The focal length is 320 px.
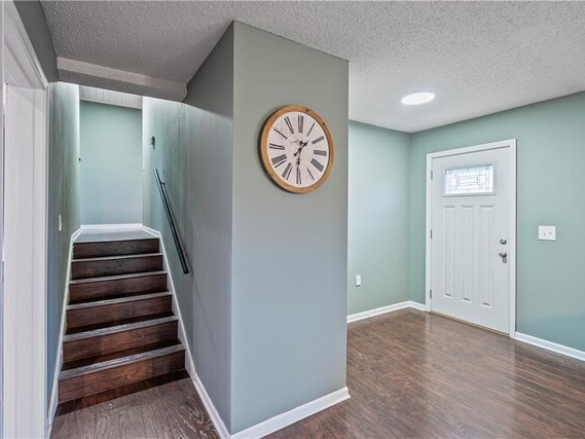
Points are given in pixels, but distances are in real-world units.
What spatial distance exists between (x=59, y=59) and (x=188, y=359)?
7.71 ft

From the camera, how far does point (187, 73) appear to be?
7.92 feet

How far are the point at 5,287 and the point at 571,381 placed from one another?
146 inches

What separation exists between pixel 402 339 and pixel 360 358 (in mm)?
628

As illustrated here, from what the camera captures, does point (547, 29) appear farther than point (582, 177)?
No

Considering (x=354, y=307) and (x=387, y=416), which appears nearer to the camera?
(x=387, y=416)

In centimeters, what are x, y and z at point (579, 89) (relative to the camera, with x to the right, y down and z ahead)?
(244, -111, 275)

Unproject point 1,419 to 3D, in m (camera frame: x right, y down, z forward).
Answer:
(-0.93, 0.64, 1.02)

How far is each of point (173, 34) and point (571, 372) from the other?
378cm

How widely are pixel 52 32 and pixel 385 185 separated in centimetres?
342

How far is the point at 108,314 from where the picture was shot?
277cm

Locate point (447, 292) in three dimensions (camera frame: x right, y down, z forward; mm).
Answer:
(1852, 871, 3842)

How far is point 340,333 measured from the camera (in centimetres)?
225

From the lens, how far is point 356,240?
12.4 ft

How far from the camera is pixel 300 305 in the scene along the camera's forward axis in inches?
80.4

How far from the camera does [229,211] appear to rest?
180 cm

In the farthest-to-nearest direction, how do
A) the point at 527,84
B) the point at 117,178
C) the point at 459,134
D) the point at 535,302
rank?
the point at 117,178
the point at 459,134
the point at 535,302
the point at 527,84

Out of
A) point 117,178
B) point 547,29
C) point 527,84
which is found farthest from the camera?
point 117,178

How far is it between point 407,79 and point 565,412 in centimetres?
254

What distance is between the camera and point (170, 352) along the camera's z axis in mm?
2626

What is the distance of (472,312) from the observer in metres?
3.60

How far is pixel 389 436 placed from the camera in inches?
73.7
